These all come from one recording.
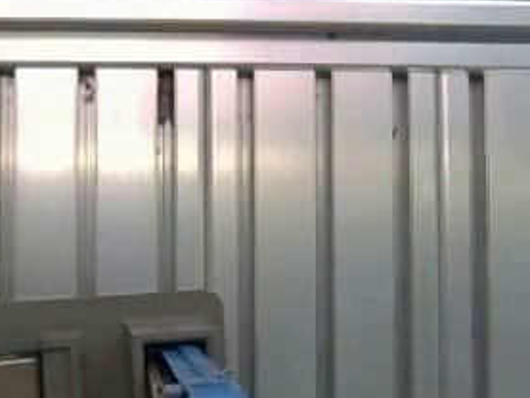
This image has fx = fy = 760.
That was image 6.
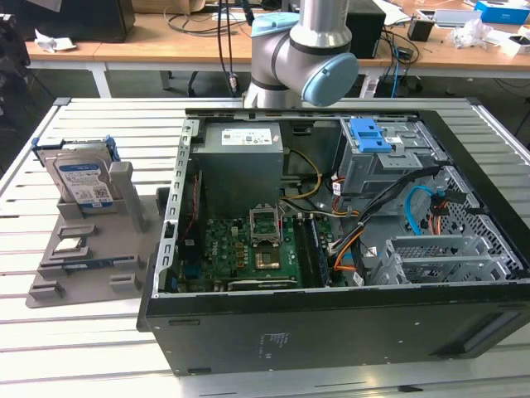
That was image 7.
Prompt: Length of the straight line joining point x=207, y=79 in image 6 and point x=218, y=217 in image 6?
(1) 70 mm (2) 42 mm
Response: (1)

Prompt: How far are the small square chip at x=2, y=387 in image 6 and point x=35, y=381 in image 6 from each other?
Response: 15 mm

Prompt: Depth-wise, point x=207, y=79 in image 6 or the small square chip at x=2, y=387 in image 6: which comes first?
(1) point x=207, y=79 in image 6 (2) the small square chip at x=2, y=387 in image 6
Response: (2)

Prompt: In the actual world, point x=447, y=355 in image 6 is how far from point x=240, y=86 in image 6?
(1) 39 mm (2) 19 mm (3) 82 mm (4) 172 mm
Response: (4)

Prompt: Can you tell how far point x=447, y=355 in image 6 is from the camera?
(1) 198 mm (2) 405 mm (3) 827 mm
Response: (2)

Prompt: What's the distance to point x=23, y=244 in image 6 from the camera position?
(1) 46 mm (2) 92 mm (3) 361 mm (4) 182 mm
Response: (3)

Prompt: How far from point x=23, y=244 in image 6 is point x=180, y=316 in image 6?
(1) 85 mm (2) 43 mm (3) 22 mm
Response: (1)

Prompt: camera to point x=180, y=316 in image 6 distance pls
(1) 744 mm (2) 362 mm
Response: (2)

